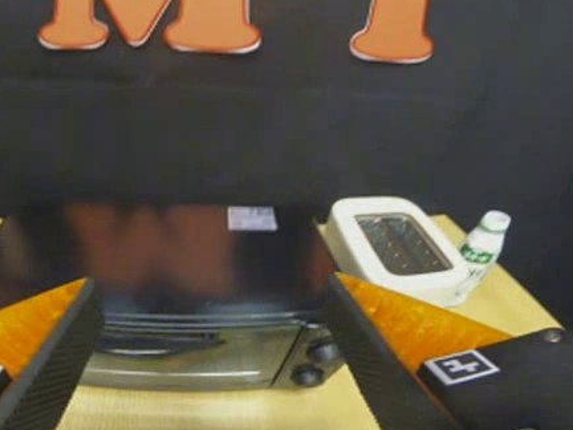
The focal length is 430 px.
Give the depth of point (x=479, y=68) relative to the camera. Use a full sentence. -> The estimated depth of point (x=479, y=68) from the camera is 75.6 cm.
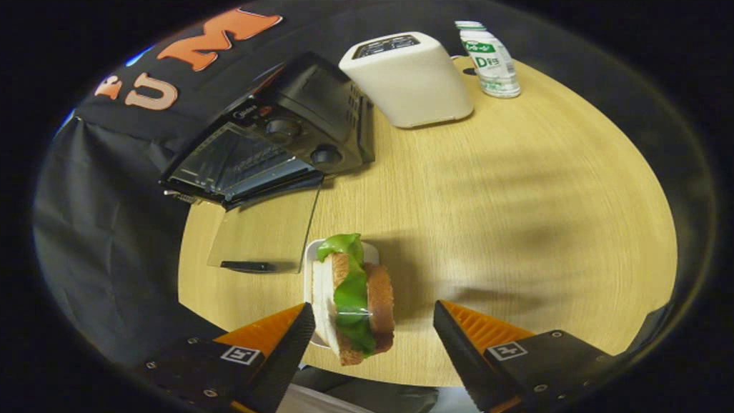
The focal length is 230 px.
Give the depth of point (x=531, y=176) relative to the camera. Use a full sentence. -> The estimated depth of point (x=531, y=176) from the camera is 20.9 cm.
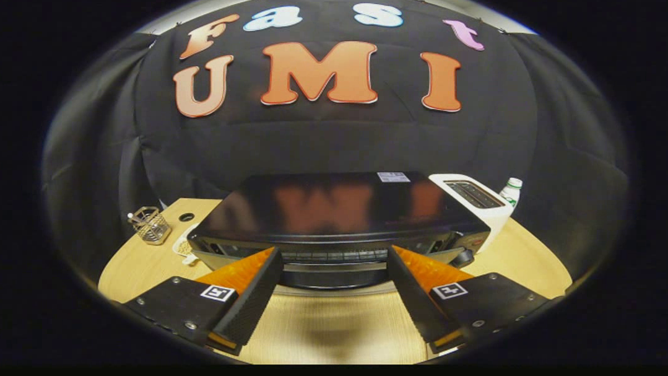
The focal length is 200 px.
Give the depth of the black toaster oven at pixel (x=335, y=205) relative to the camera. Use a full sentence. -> The estimated depth of the black toaster oven at pixel (x=335, y=205) from the camera is 26.0 cm.
